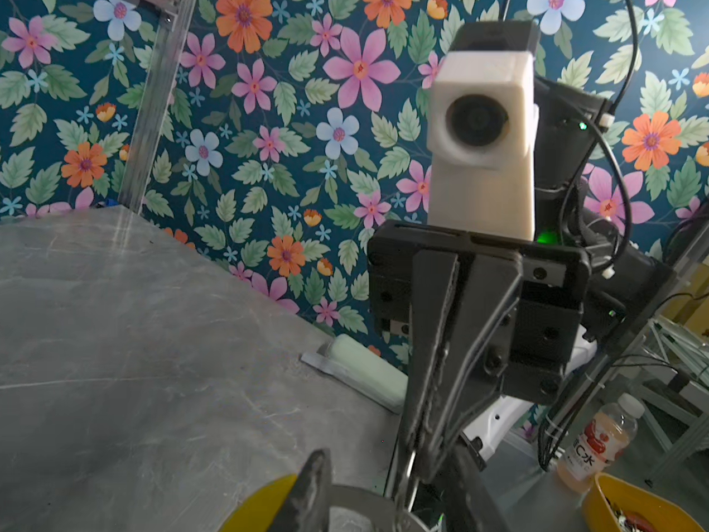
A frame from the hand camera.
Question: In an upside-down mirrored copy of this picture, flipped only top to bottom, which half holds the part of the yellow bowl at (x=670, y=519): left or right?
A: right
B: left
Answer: A

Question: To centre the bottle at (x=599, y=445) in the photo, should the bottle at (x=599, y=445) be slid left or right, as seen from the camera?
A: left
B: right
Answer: A

